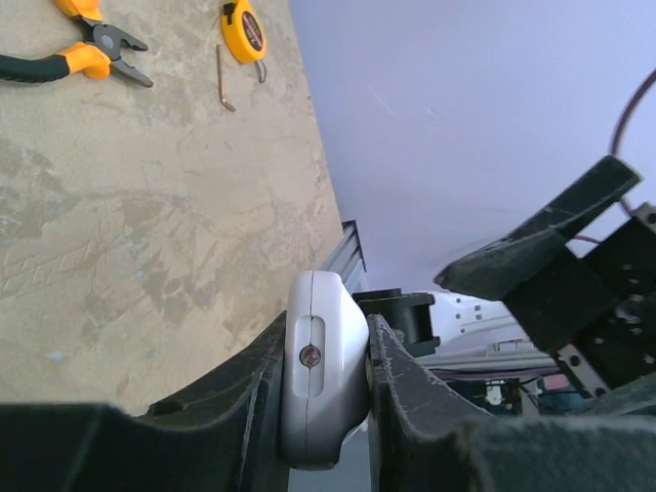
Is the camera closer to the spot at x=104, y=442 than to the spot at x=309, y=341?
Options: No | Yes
Yes
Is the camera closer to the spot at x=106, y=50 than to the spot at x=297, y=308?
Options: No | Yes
No
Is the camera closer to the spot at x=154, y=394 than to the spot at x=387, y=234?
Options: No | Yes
Yes
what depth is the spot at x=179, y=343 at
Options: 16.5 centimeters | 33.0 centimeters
33.0 centimeters
